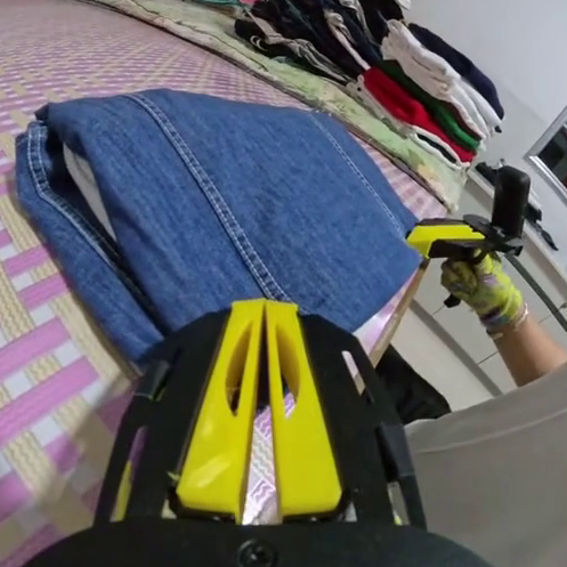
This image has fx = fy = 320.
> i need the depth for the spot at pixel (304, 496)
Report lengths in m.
0.059 metres
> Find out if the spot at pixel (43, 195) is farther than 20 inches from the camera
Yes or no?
no
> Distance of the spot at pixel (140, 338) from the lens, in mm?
161 millimetres
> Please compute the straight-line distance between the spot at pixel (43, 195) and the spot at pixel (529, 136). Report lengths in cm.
232.4 centimetres
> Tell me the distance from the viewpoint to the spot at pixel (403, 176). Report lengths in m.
0.685 metres
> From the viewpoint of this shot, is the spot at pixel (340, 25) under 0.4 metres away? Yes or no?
no
